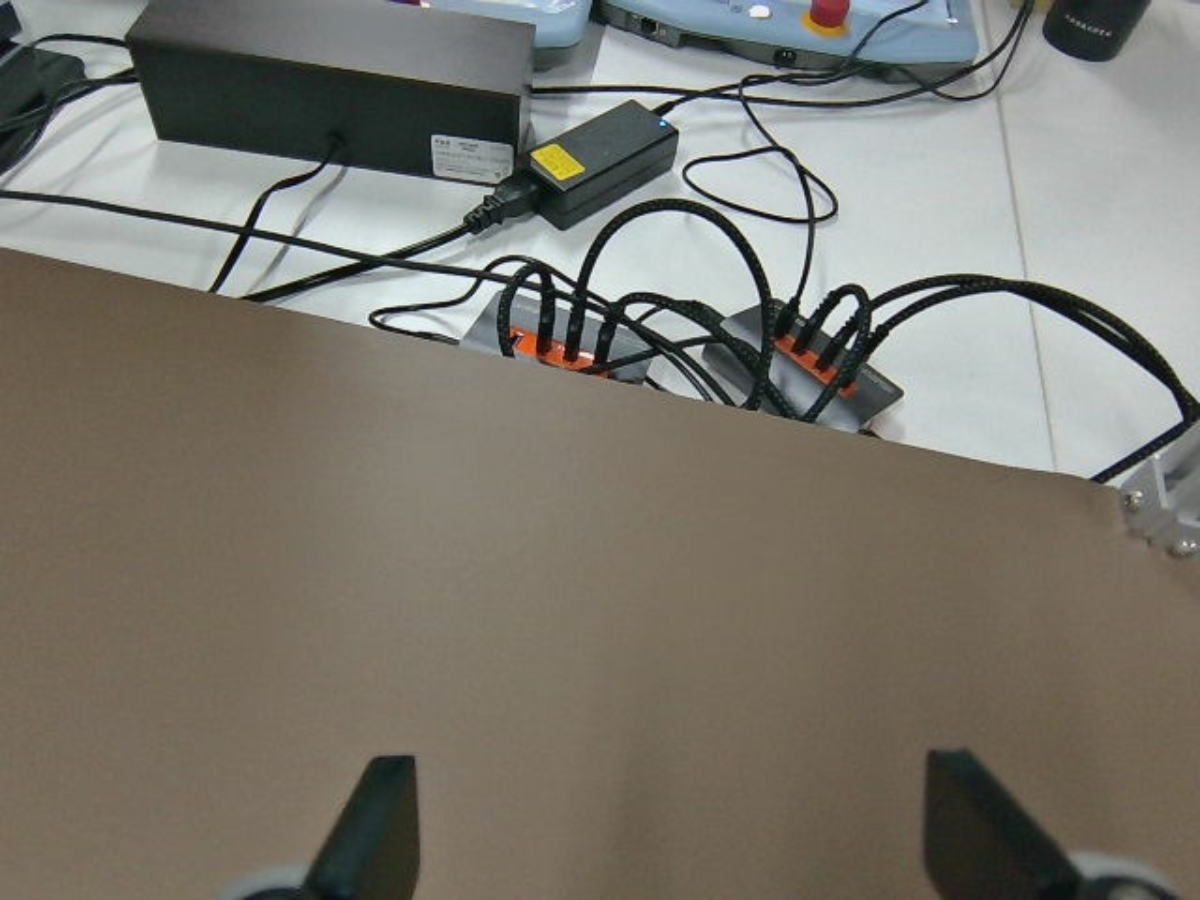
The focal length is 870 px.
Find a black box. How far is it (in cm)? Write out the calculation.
Position in the image: (422, 89)
Endpoints: (132, 51), (527, 104)
Span in the image = sqrt((527 - 132)**2 + (104 - 51)**2) = 399 px
Physical span ~ 21.7 cm
Depth = focal length * physical span / span in the image = 870 * 21.7 / 399 = 47.3 cm
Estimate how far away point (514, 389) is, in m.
0.369
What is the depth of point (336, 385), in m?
0.358
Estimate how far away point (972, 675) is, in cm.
31.9
